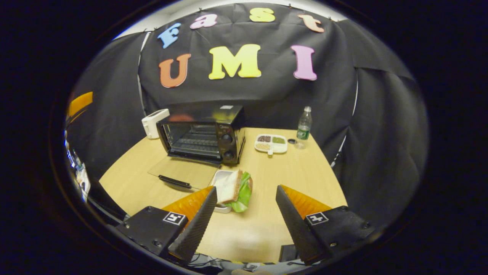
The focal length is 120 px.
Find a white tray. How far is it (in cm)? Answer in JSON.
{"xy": [278, 148], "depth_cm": 53.1}
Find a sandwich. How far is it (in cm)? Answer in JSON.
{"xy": [233, 185], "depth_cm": 25.1}
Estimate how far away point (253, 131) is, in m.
0.71
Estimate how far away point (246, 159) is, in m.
0.49
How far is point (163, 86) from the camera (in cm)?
72.2
